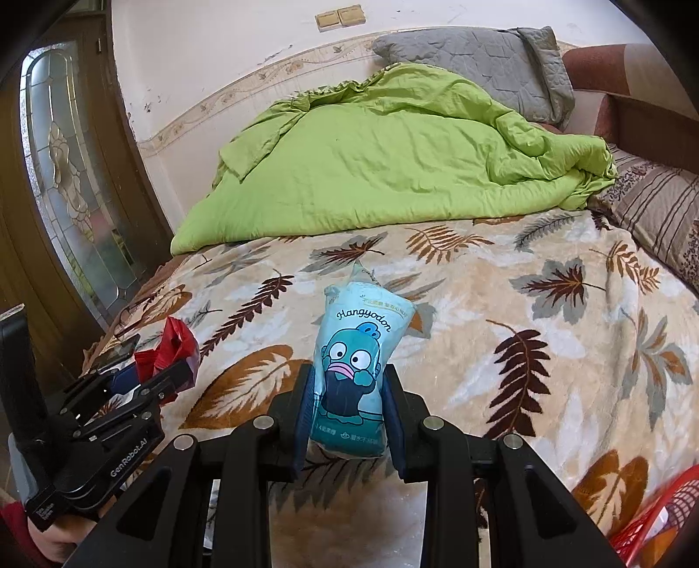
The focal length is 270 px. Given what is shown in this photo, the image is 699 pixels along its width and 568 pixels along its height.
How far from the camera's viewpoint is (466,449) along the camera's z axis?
61 mm

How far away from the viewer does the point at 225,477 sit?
2.00 inches

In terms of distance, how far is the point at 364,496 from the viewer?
15.8 centimetres

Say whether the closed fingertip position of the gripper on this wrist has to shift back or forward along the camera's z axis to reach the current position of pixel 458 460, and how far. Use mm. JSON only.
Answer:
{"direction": "back", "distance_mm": 72}

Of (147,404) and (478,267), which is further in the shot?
(478,267)

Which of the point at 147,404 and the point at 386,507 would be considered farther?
the point at 386,507

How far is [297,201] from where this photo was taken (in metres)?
0.592

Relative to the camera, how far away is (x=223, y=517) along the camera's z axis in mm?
39

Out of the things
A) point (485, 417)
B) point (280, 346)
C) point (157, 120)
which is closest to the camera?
point (485, 417)

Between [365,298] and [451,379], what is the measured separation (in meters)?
0.148

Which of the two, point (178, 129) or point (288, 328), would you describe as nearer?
point (288, 328)

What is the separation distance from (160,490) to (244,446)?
0.030 m

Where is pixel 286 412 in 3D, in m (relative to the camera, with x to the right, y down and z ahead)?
(-0.019, 0.036, 0.082)

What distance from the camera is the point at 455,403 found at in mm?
200

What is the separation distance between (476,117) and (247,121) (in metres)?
0.818

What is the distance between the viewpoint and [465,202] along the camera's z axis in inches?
18.72

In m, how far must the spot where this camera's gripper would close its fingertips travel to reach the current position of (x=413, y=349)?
0.150

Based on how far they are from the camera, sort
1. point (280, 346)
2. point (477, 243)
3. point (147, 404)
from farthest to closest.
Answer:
point (477, 243) → point (280, 346) → point (147, 404)

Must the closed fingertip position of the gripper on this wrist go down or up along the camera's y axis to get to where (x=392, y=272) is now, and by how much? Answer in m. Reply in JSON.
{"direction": "up", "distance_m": 0.079}

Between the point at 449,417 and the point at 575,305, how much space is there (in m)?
0.218

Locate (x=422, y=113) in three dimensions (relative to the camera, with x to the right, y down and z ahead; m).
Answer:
(0.212, -0.517, 0.580)

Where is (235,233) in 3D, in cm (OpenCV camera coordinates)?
(-28.4, -17.8, 64.2)

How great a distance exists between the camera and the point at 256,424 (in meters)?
0.072

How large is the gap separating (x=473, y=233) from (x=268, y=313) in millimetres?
368

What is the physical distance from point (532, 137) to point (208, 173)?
1200mm

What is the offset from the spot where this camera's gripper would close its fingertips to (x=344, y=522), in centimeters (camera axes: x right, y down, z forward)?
(-0.1, 12.2, 1.6)

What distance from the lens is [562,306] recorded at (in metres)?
0.242
